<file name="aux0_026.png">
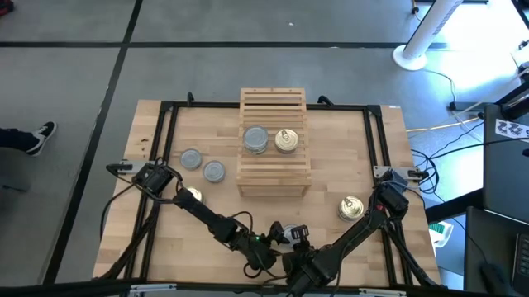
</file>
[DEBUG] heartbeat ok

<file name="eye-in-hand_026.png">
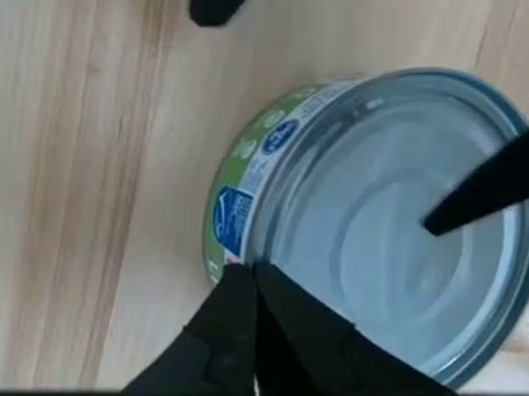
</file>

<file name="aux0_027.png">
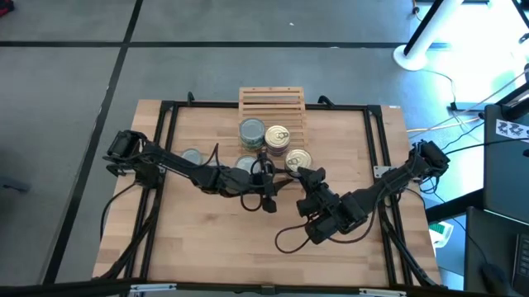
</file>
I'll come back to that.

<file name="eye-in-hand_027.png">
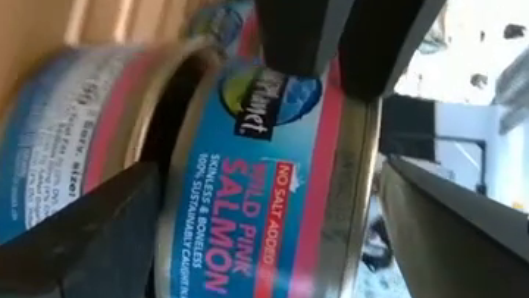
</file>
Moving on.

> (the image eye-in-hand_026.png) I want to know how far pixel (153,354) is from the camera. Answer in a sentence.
The estimated depth of pixel (153,354) from the camera is 0.123 meters.
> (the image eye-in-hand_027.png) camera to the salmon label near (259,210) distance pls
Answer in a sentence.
The salmon label near (259,210) lies at roughly 0.117 meters from the camera.
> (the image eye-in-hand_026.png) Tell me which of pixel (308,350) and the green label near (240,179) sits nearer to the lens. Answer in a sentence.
Of pixel (308,350) and the green label near (240,179), the lower depth value goes to pixel (308,350).
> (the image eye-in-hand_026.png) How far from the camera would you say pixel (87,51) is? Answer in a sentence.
Pixel (87,51) is at a depth of 0.103 meters.
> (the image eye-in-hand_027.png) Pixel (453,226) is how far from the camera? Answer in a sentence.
From the lens, pixel (453,226) is about 0.085 meters away.
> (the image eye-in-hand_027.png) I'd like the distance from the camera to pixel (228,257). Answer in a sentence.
Along the camera's viewing axis, pixel (228,257) is 0.116 meters out.
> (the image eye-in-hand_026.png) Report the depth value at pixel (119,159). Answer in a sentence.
The scene depth at pixel (119,159) is 0.110 meters.
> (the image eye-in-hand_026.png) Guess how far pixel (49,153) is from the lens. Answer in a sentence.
Along the camera's viewing axis, pixel (49,153) is 0.104 meters out.
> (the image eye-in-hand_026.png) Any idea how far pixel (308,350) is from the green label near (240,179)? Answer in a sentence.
The real-world distance between pixel (308,350) and the green label near (240,179) is approximately 0.052 meters.
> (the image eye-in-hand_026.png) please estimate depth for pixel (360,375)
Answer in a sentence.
Along the camera's viewing axis, pixel (360,375) is 0.064 meters out.
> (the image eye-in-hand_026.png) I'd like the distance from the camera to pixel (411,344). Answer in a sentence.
Pixel (411,344) sits 0.129 meters from the camera.
